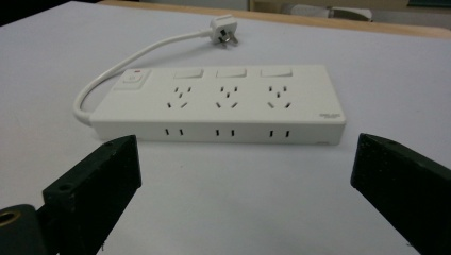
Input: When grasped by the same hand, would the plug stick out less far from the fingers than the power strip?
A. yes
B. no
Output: A. yes
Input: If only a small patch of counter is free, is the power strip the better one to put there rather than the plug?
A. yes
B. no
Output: B. no
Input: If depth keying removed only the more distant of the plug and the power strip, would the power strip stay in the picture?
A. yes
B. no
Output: A. yes
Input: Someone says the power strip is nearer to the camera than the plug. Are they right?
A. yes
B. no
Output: A. yes
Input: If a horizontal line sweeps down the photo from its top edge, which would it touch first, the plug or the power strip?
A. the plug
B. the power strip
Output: A. the plug
